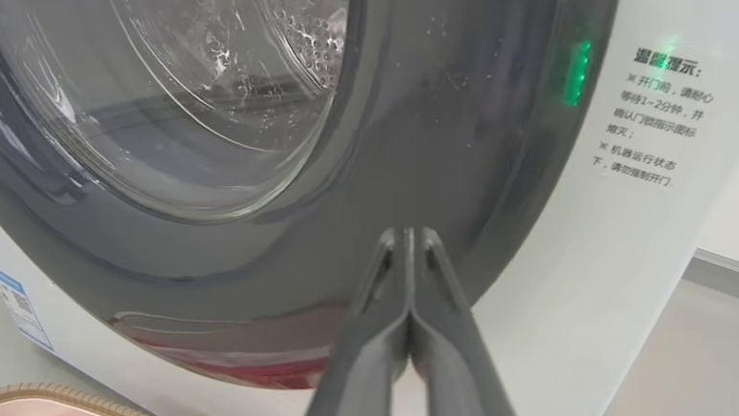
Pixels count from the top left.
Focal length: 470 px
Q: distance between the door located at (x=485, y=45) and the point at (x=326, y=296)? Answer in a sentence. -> The door located at (x=485, y=45) and the point at (x=326, y=296) sit about 5 in from each other.
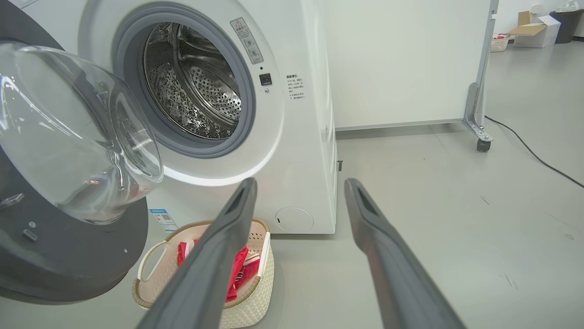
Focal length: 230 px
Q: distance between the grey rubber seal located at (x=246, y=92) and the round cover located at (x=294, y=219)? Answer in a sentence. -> The grey rubber seal located at (x=246, y=92) and the round cover located at (x=294, y=219) sit about 13 in from each other.
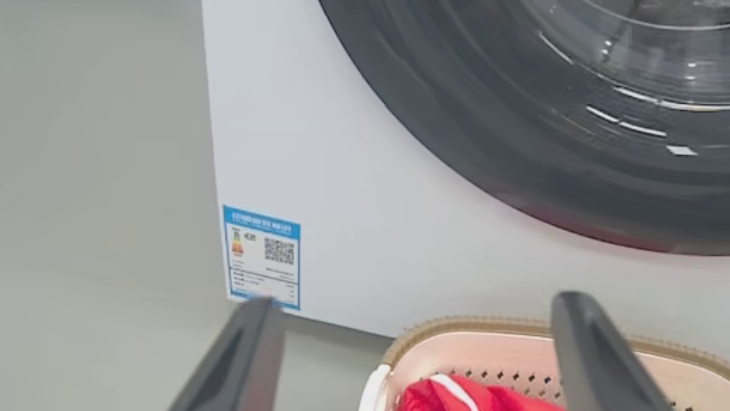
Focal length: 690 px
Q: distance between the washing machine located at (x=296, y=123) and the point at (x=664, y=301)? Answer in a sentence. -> The washing machine located at (x=296, y=123) and the point at (x=664, y=301) sit about 11 in from each other.
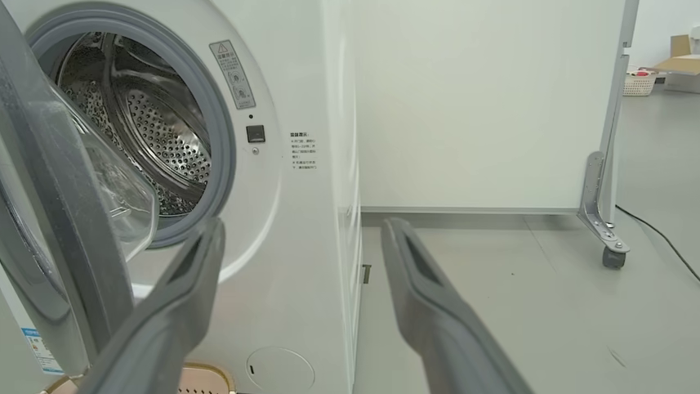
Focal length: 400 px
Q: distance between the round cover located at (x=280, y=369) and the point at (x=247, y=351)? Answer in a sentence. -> The round cover located at (x=280, y=369) and the point at (x=247, y=351) sit about 2 in from each other.
